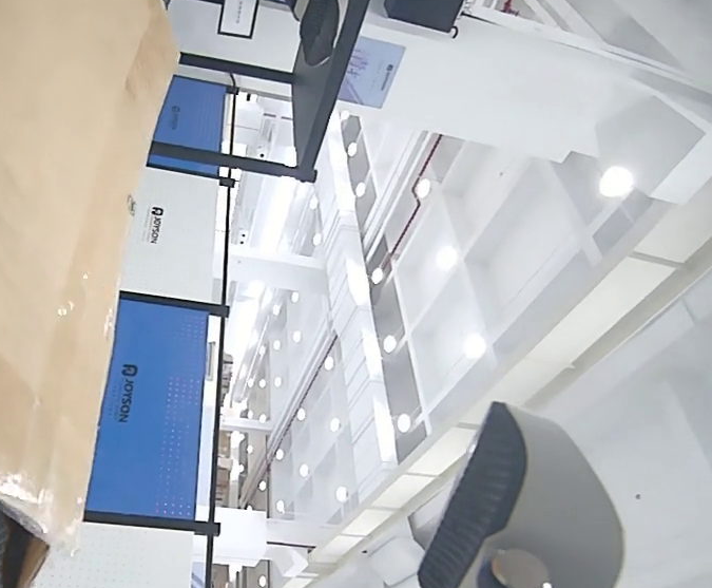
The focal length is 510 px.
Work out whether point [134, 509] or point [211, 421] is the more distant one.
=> point [211, 421]
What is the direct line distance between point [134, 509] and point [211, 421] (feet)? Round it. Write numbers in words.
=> two feet
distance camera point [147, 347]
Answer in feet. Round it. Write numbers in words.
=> nine feet
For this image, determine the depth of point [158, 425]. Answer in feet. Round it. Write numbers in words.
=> eight feet
